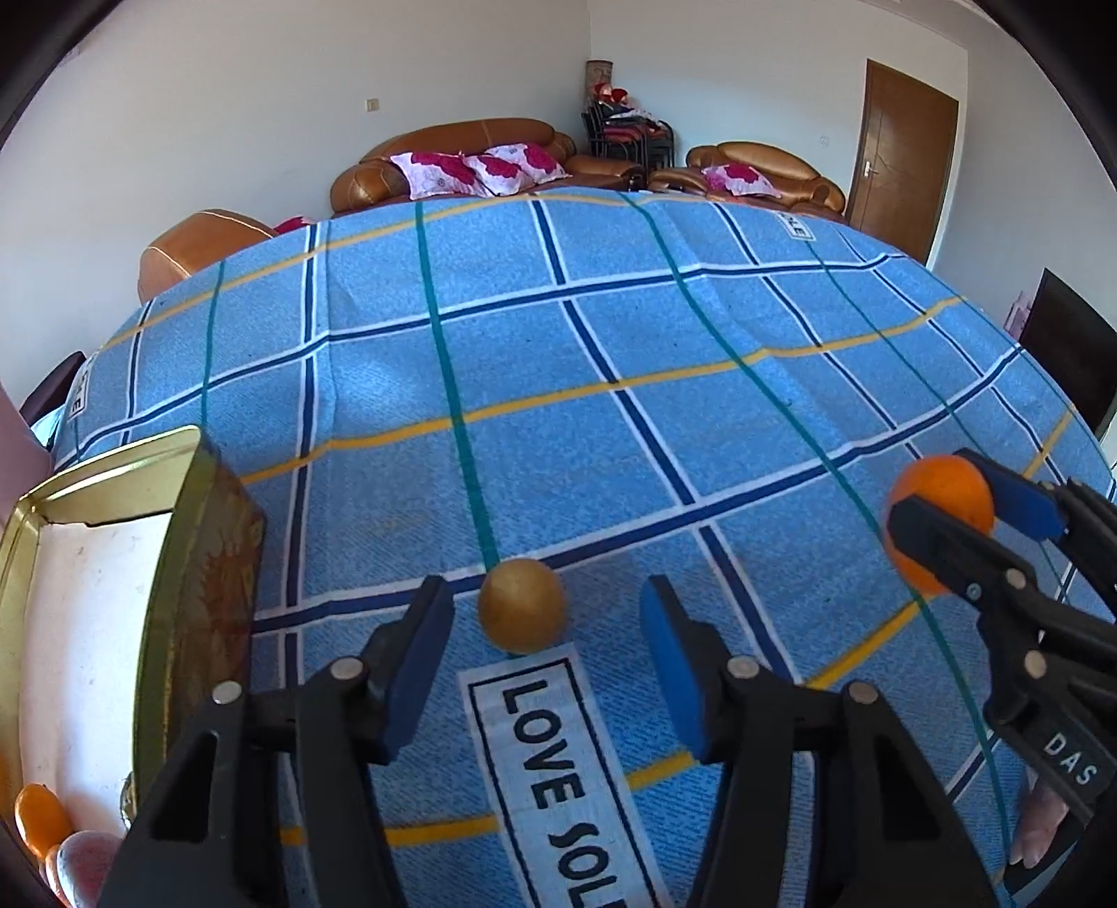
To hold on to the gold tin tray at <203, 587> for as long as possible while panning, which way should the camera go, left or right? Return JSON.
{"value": "left"}
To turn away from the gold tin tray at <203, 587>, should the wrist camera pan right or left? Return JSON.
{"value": "right"}
